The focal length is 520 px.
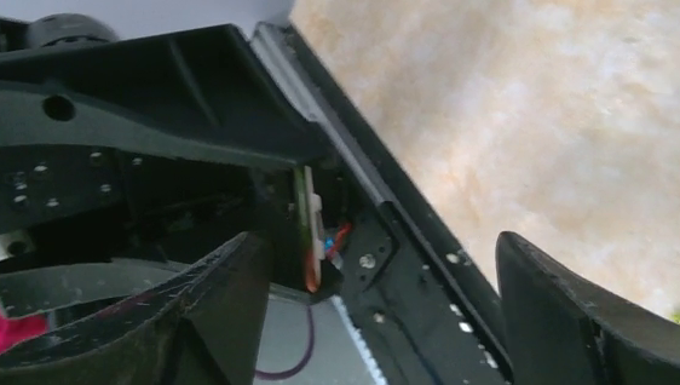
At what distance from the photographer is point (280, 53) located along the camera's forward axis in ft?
2.22

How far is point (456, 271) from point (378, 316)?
96mm

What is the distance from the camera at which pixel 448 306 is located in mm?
435

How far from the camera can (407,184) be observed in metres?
0.49

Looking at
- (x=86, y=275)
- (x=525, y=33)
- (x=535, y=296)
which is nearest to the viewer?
(x=535, y=296)

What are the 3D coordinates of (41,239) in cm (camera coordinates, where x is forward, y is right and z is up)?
(20.9, -11.1, -1.7)

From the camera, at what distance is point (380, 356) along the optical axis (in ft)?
1.63

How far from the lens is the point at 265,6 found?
710mm

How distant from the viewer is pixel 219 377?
0.353 ft

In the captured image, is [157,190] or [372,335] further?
[372,335]

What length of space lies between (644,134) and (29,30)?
0.35m

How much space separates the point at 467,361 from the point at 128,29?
1.792ft

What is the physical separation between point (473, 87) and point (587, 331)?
36.5 cm

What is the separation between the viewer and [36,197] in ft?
0.63

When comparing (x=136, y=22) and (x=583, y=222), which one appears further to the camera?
(x=136, y=22)

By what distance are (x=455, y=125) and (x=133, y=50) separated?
0.31 meters

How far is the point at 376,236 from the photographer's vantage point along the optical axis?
0.50 metres

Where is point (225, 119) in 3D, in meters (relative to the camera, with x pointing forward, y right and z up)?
(0.163, -0.034, 0.022)

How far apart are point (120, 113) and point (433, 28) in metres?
0.36

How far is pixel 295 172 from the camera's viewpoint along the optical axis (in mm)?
152

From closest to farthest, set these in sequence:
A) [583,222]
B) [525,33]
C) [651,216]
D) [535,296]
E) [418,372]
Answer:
1. [535,296]
2. [651,216]
3. [583,222]
4. [525,33]
5. [418,372]

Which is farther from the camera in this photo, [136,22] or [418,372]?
[136,22]

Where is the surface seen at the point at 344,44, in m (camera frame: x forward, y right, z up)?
(0.569, 0.006, 0.162)
